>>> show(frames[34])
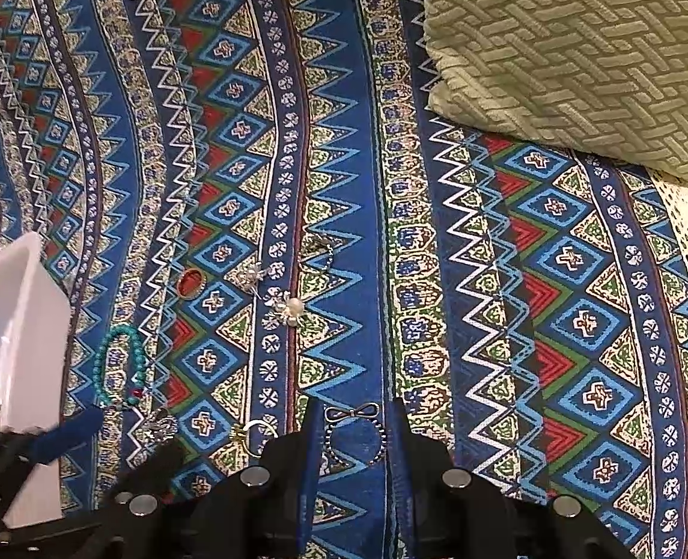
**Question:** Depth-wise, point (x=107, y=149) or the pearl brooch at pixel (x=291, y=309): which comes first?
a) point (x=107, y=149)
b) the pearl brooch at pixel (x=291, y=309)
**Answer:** b) the pearl brooch at pixel (x=291, y=309)

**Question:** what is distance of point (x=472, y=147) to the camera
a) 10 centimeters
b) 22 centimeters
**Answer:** b) 22 centimeters

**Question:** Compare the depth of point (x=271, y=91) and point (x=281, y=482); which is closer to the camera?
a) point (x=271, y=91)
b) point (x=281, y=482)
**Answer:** b) point (x=281, y=482)

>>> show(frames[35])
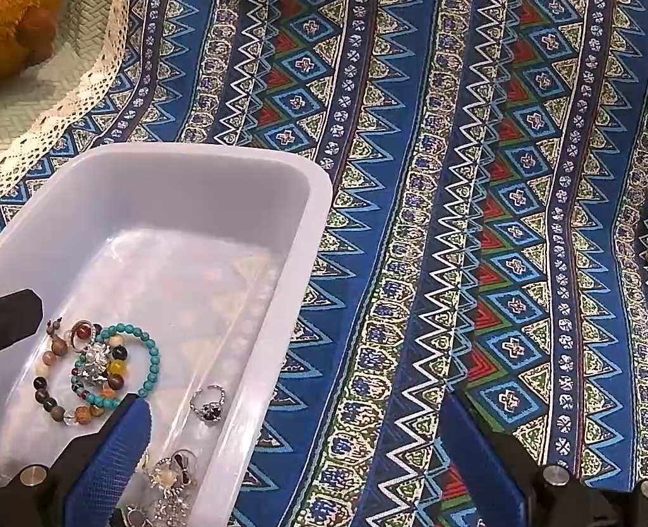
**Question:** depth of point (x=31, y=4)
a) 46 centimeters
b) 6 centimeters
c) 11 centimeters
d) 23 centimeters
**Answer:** d) 23 centimeters

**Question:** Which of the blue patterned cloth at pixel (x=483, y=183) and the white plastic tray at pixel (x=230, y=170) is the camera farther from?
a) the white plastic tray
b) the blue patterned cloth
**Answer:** b) the blue patterned cloth

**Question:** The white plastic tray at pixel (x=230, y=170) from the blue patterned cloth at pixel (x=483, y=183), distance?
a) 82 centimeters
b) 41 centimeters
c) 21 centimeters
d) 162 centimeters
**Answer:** c) 21 centimeters

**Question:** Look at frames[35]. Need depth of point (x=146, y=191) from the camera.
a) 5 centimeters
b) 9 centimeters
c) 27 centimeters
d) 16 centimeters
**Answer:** c) 27 centimeters

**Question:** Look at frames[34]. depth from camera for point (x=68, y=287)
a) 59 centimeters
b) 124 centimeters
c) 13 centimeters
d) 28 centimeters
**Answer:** d) 28 centimeters

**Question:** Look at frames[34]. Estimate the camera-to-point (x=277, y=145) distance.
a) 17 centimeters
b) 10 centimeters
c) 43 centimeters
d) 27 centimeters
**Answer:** d) 27 centimeters

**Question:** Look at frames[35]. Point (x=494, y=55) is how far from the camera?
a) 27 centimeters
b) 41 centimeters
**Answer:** a) 27 centimeters

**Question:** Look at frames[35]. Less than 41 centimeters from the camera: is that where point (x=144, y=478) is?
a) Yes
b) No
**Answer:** a) Yes

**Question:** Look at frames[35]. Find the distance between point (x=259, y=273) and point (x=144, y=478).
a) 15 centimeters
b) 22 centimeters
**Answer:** a) 15 centimeters

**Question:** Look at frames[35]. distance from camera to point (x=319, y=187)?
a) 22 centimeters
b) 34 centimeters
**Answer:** a) 22 centimeters

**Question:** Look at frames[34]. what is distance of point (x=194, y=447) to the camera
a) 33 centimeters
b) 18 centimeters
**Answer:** b) 18 centimeters

